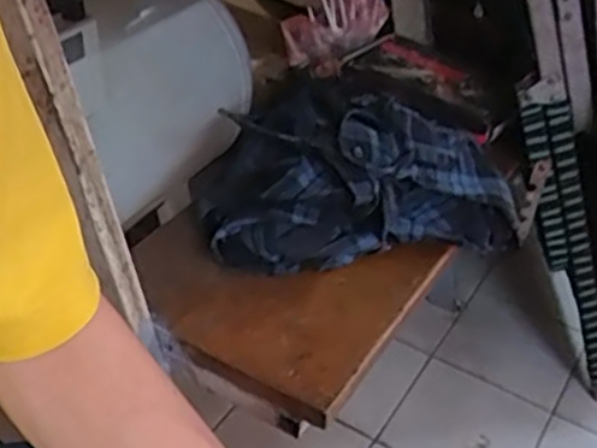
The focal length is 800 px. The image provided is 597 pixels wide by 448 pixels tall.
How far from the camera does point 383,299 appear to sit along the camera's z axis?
78.8 centimetres

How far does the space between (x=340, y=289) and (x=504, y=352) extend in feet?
2.186

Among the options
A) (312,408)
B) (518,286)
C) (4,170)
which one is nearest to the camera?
(4,170)

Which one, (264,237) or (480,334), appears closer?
(264,237)

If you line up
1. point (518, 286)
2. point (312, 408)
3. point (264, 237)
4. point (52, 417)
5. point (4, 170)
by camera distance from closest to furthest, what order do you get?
point (4, 170)
point (52, 417)
point (312, 408)
point (264, 237)
point (518, 286)

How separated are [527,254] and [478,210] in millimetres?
740

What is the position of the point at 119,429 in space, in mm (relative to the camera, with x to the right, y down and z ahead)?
(-81, 93, 358)

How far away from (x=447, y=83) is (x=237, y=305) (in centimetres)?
48.0

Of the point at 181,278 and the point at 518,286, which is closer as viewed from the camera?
the point at 181,278

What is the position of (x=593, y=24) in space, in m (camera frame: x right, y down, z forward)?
(0.319, -0.215, 0.883)

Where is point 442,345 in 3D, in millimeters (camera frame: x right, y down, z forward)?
(240, 202, 1335)

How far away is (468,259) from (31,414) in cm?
114.0

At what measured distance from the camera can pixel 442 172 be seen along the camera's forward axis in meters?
0.836

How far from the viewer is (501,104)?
1.000 metres

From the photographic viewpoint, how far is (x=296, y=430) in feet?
2.313

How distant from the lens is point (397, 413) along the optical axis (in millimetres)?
1214

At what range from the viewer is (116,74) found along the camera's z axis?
1.303 m

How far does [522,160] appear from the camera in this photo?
99.9cm

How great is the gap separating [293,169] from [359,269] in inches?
5.25

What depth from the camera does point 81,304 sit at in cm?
36.2

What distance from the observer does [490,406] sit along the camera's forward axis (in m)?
1.248

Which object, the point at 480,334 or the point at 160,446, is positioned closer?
the point at 160,446

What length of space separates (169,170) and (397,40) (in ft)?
1.364
